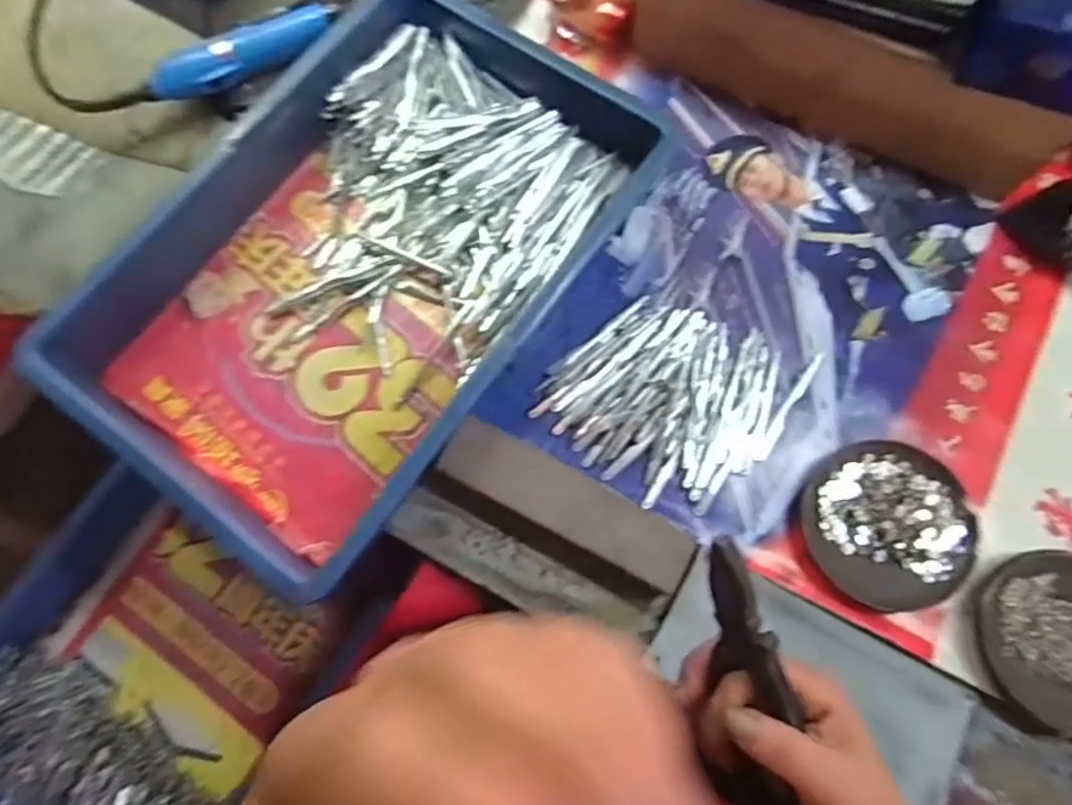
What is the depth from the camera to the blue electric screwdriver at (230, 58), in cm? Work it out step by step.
Opposite edges: (144, 86), (338, 13)
Real span across the line of sight ≈ 18.5 cm
Apparent span = sqrt((338 - 144)^2 + (86 - 13)^2) = 207 px
Focal length ≈ 680 px
Distance from the camera = focal length * real span / apparent span = 680 * 18.5 / 207 = 60.8 cm
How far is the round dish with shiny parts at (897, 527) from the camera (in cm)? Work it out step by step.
Opposite edges: (798, 527), (978, 527)
Real span across the line of sight ≈ 12.5 cm
Apparent span = 978 - 798 = 180 px
Distance from the camera = focal length * real span / apparent span = 680 * 12.5 / 180 = 47.2 cm
